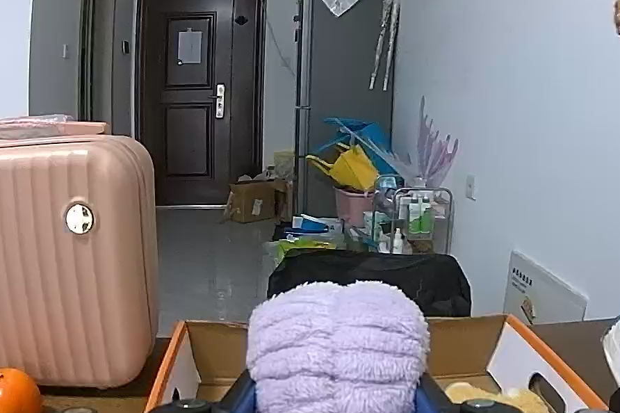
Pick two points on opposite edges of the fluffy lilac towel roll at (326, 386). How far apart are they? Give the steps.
Actual size ≈ 4.2 cm
Endpoints: (256, 388), (416, 385)
Size in the image = √((416 − 256)² + (388 − 385)²) = 160 px
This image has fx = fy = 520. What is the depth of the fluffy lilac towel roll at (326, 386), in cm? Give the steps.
Depth = focal length × actual size ÷ size in the image = 520 × 4.2 ÷ 160 = 13.7 cm
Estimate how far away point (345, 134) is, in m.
2.673
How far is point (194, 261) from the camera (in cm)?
333.6
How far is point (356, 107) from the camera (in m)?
2.949
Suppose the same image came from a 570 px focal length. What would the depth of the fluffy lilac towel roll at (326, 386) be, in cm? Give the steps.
Depth = focal length × actual size ÷ size in the image = 570 × 4.2 ÷ 160 = 15.0 cm
